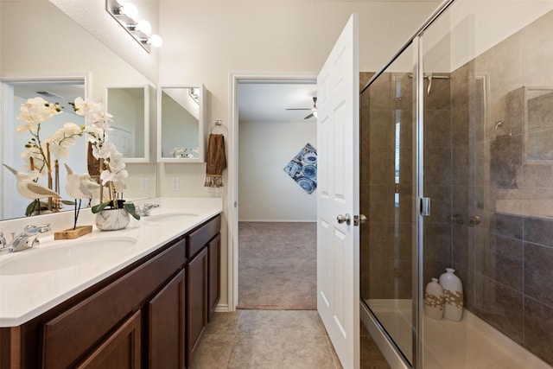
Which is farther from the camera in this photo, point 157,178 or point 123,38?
point 157,178

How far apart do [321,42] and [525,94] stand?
1.47 meters

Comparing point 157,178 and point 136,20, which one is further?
point 157,178

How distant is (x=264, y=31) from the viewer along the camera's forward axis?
207cm

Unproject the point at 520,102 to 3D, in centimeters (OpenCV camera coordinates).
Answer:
(149, -50, 142)

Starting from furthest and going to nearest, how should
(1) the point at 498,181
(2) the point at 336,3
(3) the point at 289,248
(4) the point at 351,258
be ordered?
1. (3) the point at 289,248
2. (2) the point at 336,3
3. (1) the point at 498,181
4. (4) the point at 351,258

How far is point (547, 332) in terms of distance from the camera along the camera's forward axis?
4.25 feet

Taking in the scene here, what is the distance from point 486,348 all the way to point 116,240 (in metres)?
2.26

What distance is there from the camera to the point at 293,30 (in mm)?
2061

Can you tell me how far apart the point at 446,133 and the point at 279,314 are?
6.40ft

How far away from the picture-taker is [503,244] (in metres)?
1.54

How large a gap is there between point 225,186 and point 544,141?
84.5 inches

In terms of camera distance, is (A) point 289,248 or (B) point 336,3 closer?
(B) point 336,3

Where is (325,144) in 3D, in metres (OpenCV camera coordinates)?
(0.37, -0.30, 1.77)

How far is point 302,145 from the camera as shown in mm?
6105

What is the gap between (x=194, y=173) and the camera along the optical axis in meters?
2.11

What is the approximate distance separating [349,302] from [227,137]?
61.8 inches

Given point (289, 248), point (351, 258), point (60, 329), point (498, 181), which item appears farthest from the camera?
point (289, 248)

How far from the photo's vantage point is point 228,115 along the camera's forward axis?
207 cm

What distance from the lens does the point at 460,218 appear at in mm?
1748

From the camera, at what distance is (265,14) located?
205 cm

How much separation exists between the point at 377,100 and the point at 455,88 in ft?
1.77

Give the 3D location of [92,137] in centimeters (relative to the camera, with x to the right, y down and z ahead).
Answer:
(-92, -23, 116)
